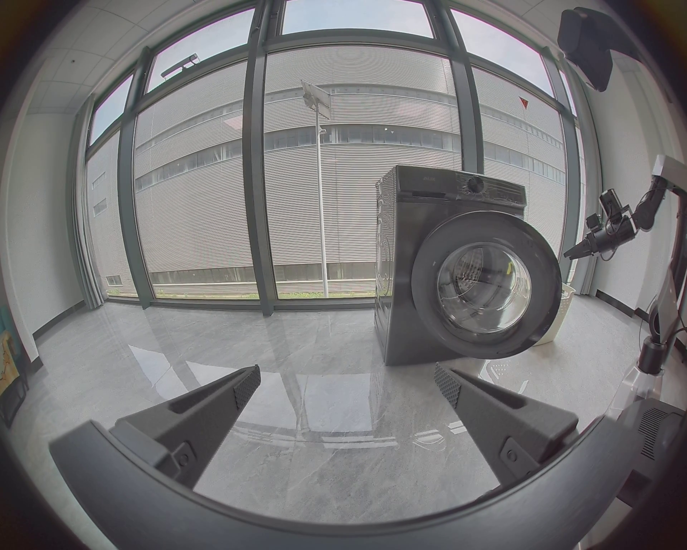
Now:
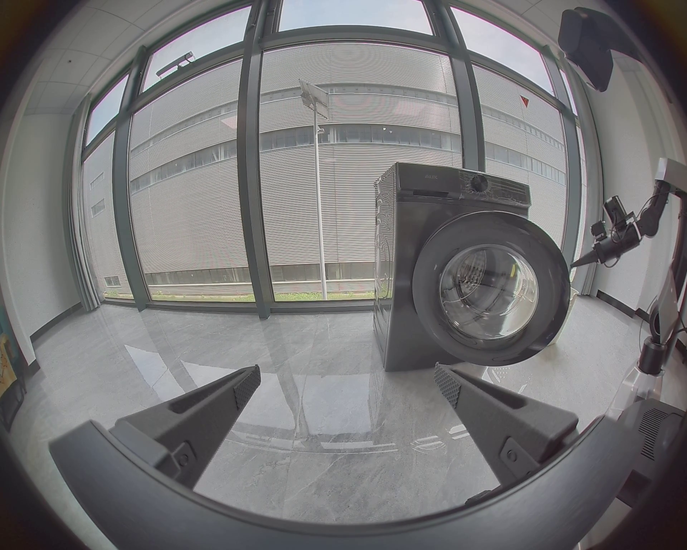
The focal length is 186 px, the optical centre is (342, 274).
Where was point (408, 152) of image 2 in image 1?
[409, 152]
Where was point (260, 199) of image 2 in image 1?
[264, 198]
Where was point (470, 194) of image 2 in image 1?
[467, 195]
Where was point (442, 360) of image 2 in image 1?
[441, 357]
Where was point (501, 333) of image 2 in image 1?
[497, 327]
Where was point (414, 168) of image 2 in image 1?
[413, 171]
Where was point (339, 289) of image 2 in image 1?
[340, 289]
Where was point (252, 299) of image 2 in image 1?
[256, 297]
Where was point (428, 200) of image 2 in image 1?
[426, 200]
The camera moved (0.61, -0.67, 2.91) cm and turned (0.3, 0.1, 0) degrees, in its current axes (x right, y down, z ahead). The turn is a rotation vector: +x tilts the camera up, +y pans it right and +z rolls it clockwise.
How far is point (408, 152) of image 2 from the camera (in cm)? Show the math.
Match in image 1: (409, 152)
Lens distortion: too large to triangulate
Estimated depth ~ 104.0 cm
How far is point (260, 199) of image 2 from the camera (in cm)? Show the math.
Match in image 1: (264, 198)
Lens distortion: too large to triangulate
Estimated depth ~ 112.7 cm
